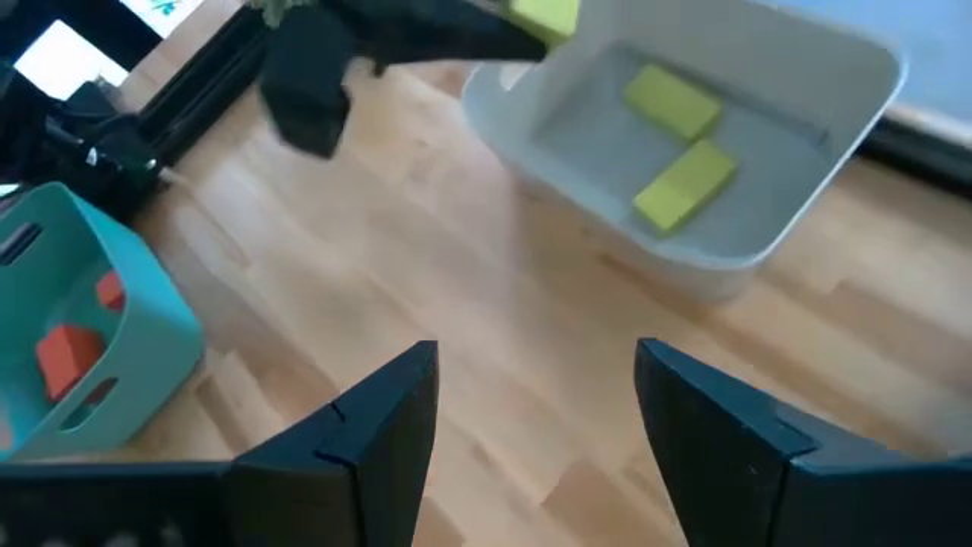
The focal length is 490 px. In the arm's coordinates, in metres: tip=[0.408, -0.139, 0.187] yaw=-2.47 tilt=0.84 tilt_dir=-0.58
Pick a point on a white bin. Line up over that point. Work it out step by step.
White bin: at (805, 81)
Spot straight below the gripper: (629, 443)
Offset right in the picture: about 0.122 m
Offset up in the picture: about 0.184 m
Picture right, in the arm's axes = (cos(yaw), sin(yaw)) = (cos(-2.47), sin(-2.47)) = (-0.783, -0.622)
Picture up, in the arm's axes = (-sin(yaw), cos(yaw)) = (0.622, -0.783)
Move = offset right * picture right + offset up * picture up = 0.122 * (-0.783, -0.622) + 0.184 * (0.622, -0.783) = (0.019, -0.220) m
Target = tip + move = (0.408, -0.139) + (0.019, -0.220) = (0.427, -0.359) m
Distance to move = sqrt(0.019^2 + (-0.220)^2) = 0.221 m
Lined up already (within 0.02 m)? 0.221 >= 0.02, so no
